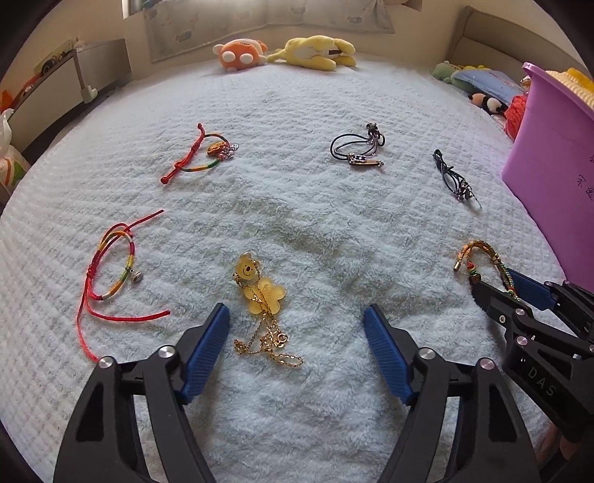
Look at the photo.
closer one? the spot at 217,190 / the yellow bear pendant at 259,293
yellow bear pendant at 259,293
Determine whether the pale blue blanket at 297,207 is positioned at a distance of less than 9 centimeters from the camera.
no
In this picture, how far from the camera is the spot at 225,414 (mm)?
81
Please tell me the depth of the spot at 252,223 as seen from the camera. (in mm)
143
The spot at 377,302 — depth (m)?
0.114
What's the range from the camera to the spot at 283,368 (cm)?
9.5
